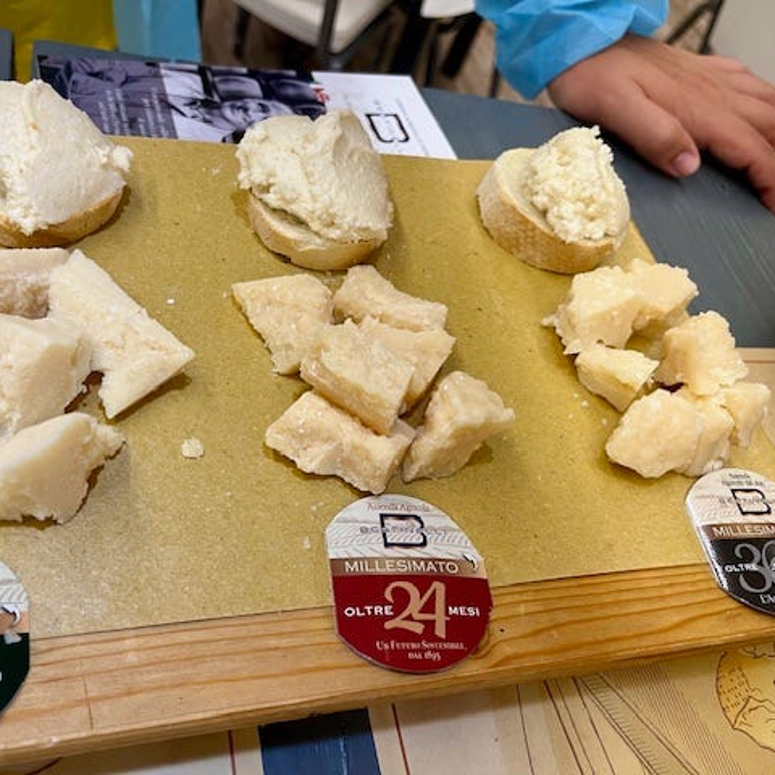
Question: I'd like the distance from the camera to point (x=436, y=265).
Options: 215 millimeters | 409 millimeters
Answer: 409 millimeters

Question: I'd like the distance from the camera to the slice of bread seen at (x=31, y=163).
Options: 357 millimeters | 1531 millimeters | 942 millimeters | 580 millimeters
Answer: 357 millimeters

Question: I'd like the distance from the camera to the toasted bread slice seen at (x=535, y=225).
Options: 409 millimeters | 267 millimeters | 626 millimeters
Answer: 409 millimeters

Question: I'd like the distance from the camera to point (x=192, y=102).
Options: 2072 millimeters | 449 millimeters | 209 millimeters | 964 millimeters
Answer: 449 millimeters

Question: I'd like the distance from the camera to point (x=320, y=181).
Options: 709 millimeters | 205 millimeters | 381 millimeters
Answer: 381 millimeters

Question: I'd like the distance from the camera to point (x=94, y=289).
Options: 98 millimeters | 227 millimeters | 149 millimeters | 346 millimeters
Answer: 346 millimeters

